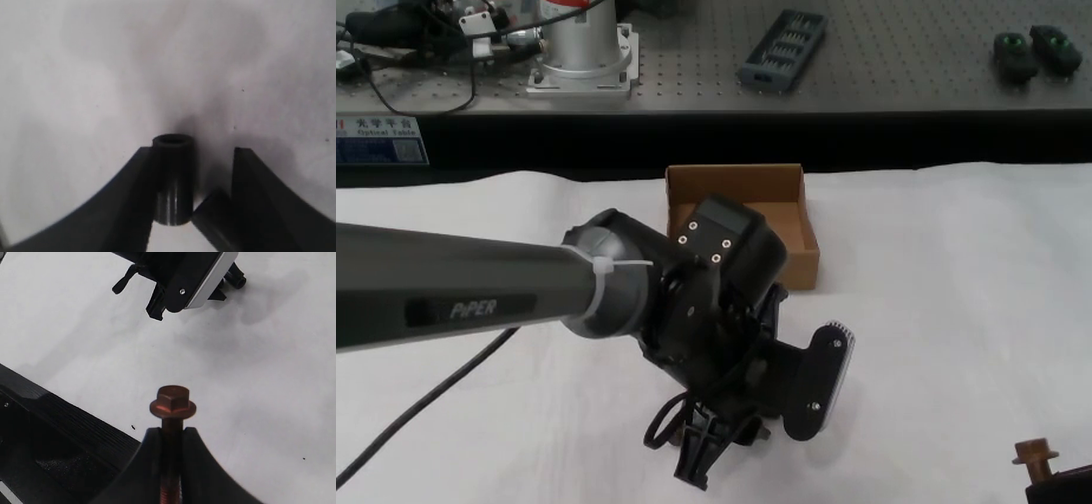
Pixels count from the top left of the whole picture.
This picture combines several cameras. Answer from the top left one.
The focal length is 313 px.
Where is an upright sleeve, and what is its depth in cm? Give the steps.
Position in the image: (174, 177)
Edges: (174, 134), (174, 225)
Span in the image = 225 - 134 = 91 px
Actual span ~ 3.4 cm
Distance = focal length * actual span / span in the image = 313 * 3.4 / 91 = 11.7 cm
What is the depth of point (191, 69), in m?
0.126
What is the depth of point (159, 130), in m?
0.135
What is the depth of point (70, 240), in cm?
6.1
